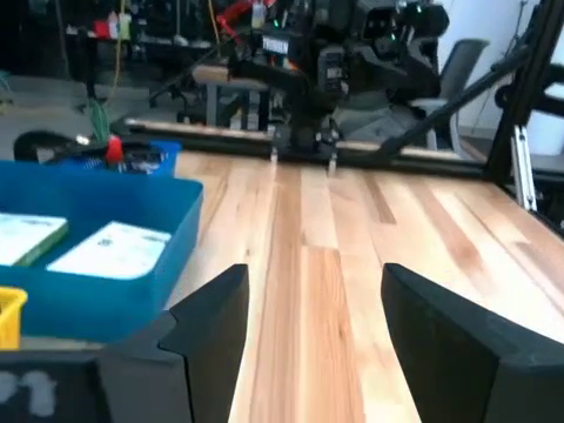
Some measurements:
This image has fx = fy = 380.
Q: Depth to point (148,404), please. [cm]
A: 4.4 cm.
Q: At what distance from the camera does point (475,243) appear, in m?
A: 0.492 m.
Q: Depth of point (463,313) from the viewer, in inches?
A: 2.9 in.
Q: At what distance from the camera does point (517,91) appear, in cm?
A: 65.1 cm.
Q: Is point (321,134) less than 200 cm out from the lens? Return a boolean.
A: True
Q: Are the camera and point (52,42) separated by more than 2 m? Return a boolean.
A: True
